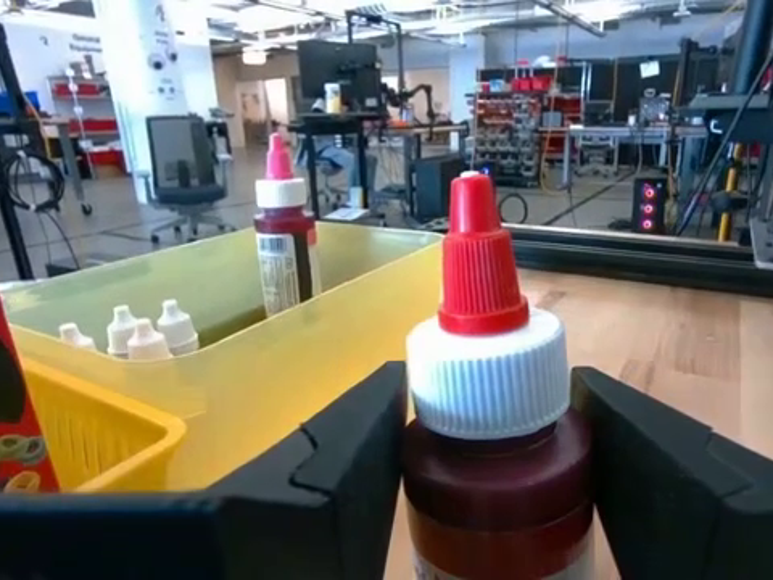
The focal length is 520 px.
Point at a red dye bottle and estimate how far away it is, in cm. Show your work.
Pixel: (496, 450)
Endpoints: (409, 379), (567, 375)
Apparent size = sqrt((567 - 409)^2 + (379 - 375)^2) = 158 px
Physical size ≈ 2.5 cm
Depth = focal length * physical size / apparent size = 520 * 2.5 / 158 = 8.2 cm
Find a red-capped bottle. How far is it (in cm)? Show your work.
Pixel: (285, 226)
Endpoints: (256, 227), (313, 219)
Apparent size = sqrt((313 - 256)^2 + (227 - 219)^2) = 58 px
Physical size ≈ 3.2 cm
Depth = focal length * physical size / apparent size = 520 * 3.2 / 58 = 28.7 cm
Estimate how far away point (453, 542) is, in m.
0.081
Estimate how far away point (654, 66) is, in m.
5.003
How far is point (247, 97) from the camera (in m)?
5.338
